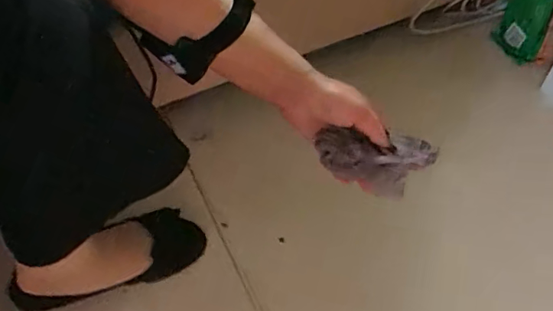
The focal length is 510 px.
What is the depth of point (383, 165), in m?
0.51
